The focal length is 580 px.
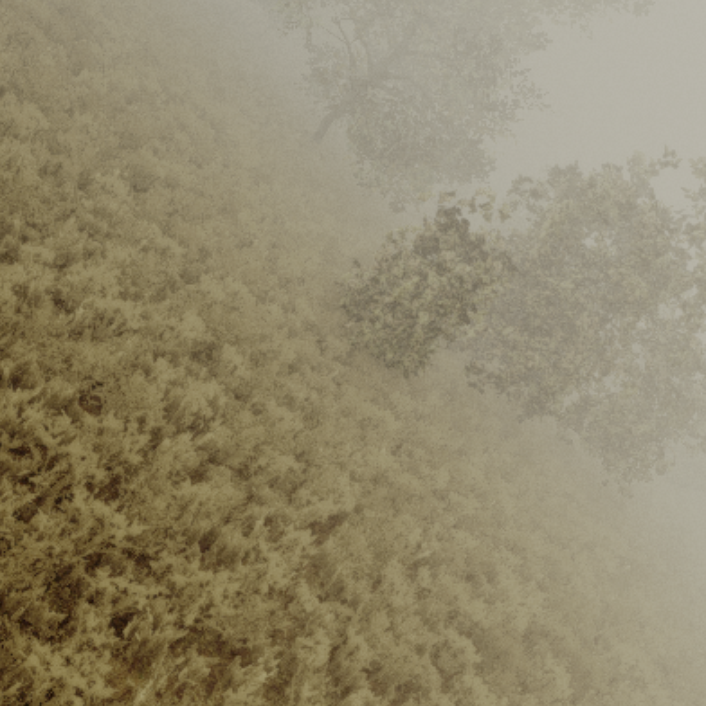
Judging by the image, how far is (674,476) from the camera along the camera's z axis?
27.3 metres

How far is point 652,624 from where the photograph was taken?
11.7m

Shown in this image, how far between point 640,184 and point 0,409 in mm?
15975

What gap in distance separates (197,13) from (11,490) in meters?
29.6

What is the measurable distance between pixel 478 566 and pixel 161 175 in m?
8.76

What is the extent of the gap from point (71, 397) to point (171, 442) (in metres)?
1.12

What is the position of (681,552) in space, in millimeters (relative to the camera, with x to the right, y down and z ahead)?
(11510, 6972, 18666)

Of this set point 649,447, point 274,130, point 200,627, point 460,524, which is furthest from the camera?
point 274,130

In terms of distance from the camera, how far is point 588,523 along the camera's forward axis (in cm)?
1310

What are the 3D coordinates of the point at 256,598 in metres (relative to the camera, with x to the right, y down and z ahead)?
(-0.83, 2.22, 5.21)

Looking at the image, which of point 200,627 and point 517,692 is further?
point 517,692

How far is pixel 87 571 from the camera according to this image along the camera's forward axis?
5065 mm

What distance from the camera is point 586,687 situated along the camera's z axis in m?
8.90

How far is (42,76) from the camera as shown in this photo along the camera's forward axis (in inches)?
399

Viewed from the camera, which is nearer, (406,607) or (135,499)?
(135,499)

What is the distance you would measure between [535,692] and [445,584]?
5.99 feet

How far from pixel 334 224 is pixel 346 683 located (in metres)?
13.9

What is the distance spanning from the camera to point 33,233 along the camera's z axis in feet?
25.0

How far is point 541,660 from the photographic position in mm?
8194

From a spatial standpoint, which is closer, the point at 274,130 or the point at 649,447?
the point at 649,447

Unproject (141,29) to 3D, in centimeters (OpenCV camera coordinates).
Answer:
(-584, -909, 1752)

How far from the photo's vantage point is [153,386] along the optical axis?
6.68m

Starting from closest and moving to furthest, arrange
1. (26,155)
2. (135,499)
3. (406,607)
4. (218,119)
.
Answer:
1. (135,499)
2. (406,607)
3. (26,155)
4. (218,119)
